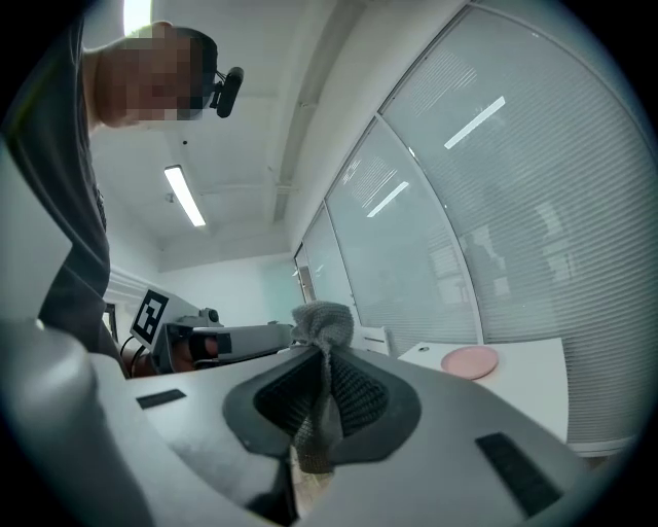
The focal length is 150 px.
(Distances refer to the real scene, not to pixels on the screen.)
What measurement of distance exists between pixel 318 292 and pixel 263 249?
1.709 m

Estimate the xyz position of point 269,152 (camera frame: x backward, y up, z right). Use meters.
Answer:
(-1.895, 1.665, -0.875)

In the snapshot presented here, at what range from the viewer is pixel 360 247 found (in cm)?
134.5

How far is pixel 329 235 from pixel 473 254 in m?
1.430

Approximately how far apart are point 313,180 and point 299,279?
204.9 centimetres

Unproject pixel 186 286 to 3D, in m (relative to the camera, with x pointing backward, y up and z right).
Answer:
(-2.442, -0.400, -2.856)

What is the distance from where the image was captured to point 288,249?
3425mm

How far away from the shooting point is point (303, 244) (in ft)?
8.686

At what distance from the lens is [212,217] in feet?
8.818

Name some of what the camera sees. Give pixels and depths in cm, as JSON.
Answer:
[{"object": "grey knitted cloth", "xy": [324, 325], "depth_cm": 10.5}]

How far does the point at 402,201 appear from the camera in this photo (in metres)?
0.896

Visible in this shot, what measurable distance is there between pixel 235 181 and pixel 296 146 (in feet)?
3.778

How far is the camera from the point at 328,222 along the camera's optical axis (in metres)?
1.769

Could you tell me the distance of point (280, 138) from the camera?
1.685 metres

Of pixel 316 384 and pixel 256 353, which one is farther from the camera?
pixel 256 353

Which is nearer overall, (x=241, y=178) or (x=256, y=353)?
(x=256, y=353)

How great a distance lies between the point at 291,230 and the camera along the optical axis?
10.244 feet

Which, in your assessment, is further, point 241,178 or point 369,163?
point 241,178
